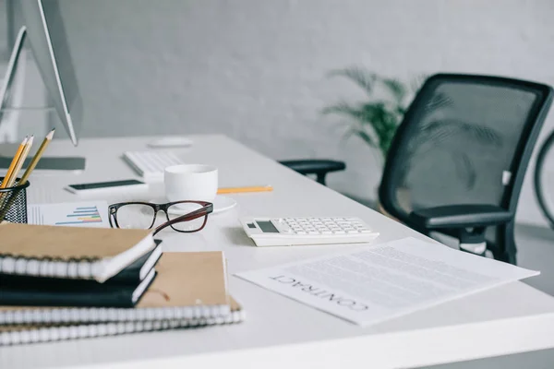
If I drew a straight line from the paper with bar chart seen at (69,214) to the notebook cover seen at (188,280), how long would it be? Around 0.41 m.
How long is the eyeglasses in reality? Around 0.15 m.
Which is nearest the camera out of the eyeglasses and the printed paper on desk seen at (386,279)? The printed paper on desk.
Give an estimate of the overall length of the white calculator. Around 0.17 m.
